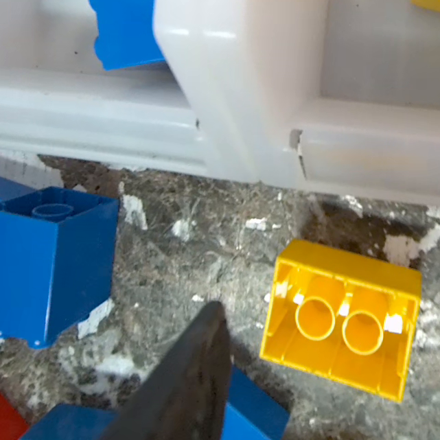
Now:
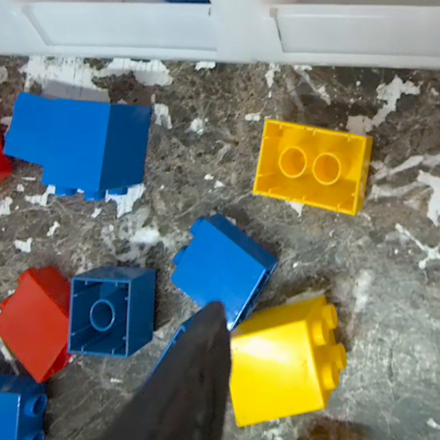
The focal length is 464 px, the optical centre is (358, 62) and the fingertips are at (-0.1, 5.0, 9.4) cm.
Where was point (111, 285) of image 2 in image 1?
out of view
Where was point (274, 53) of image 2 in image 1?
[292, 180]
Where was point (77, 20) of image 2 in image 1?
[5, 111]
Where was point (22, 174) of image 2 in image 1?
out of view
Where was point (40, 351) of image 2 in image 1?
out of view
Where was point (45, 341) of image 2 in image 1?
out of view
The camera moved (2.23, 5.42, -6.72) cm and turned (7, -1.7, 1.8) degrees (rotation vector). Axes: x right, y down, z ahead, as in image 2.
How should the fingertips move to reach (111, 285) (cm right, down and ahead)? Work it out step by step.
In image 1: out of view, so can't triangulate
Estimated depth ≈ 22.4 cm
Right of the camera ≈ -12.0 cm
Down from the camera ≈ 10.1 cm
From the fingertips = (right, down, depth) - fingertips = (-12.0, 10.1, 22.4) - (-0.1, 5.0, 9.4) = (-11.9, 5.1, 13.0) cm
Between the fingers? no
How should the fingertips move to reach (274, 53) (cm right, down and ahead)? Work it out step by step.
In image 1: (292, 180)
Lens distortion: small
Corrected for the turn = (292, 180) rotated by (-7, 1.7, -1.8) degrees = (308, 244)
Disparity in y = 244 - 53 = 191 px
Pixels from centre = 244 - 62 = 182 px
Depth = (focal length × move down - pixels from centre × move ahead) / disparity = (464 × 5.42 - 182 × (-6.72)) / 191 = (2514.88 - (-1223.04)) / 191 = 3737.92 / 191 = 19.6 cm
Right of the camera = (x - centre x) × depth / focal length = (274 - 358) × 19.6 / 464 = -3.5 cm
Down from the camera = (y - centre y) × depth / focal length = (53 - 62) × 19.6 / 464 = -0.4 cm
From the fingertips = (right, down, depth) - fingertips = (-3.5, -0.4, 19.6) - (-0.1, 5.0, 9.4) = (-3.4, -5.4, 10.2) cm
Between the fingers? no
